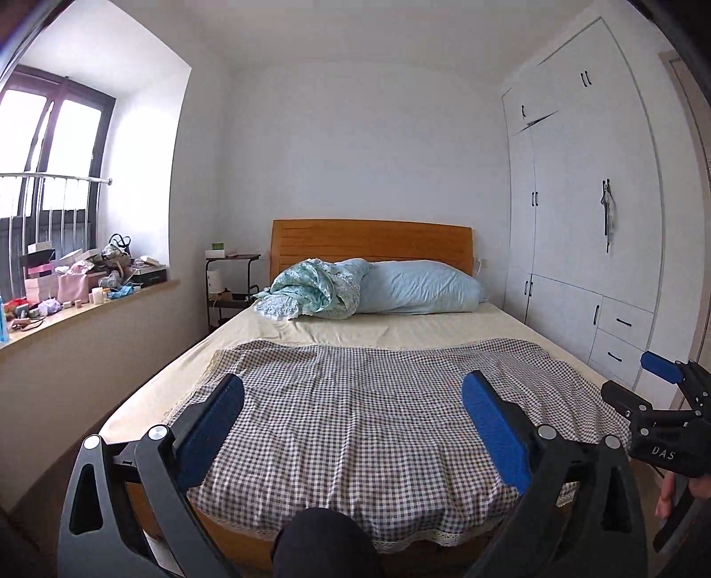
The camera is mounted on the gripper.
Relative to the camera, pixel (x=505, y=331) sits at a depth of 1.315 m.
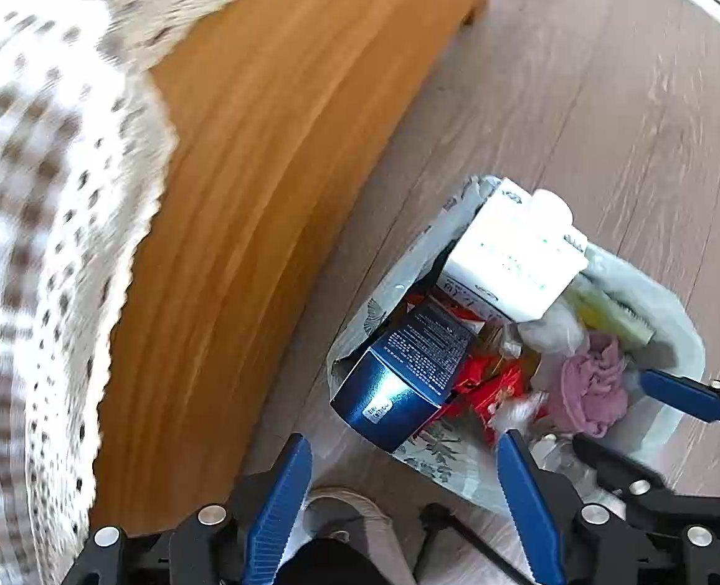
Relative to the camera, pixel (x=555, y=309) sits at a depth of 0.292 m.
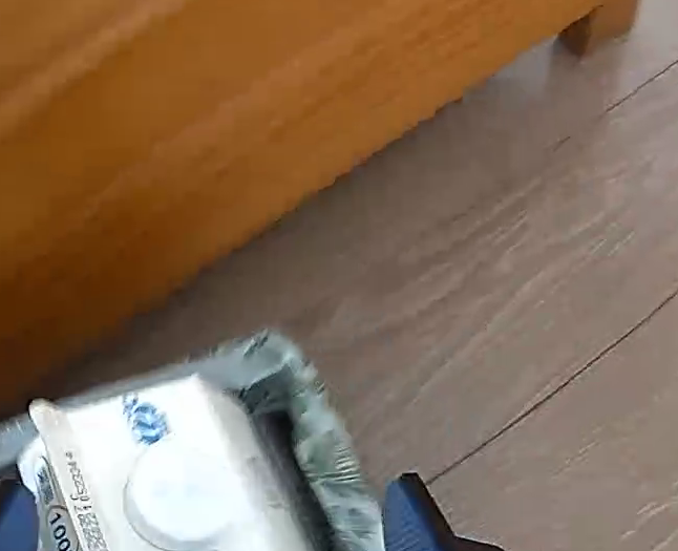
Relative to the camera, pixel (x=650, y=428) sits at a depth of 0.381 m.
